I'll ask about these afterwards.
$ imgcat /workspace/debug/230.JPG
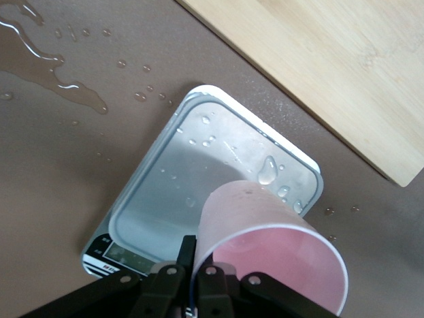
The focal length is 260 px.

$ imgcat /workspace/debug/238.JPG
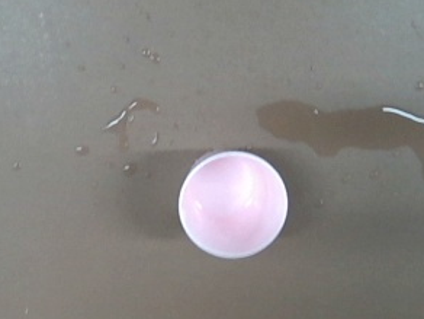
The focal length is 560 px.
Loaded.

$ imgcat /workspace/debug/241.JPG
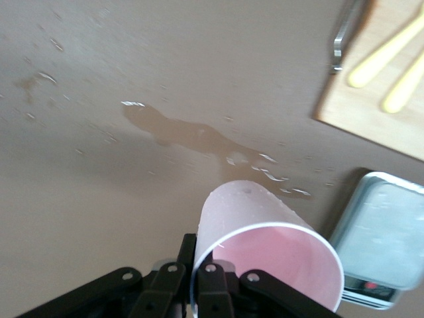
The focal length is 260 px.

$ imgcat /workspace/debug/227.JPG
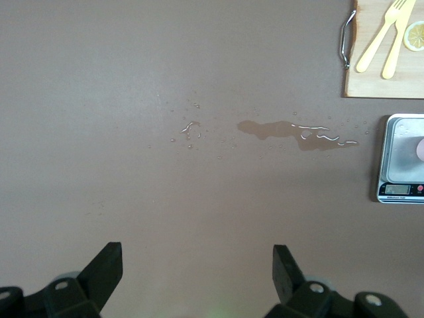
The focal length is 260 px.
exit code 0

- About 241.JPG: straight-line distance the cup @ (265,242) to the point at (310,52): 244 millimeters.
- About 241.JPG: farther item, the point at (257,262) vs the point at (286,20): The point at (286,20).
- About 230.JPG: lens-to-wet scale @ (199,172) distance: 208 millimeters.
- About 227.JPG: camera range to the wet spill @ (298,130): 584 millimeters.
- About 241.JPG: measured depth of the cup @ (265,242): 197 millimeters.
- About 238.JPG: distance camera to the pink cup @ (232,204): 439 millimeters.
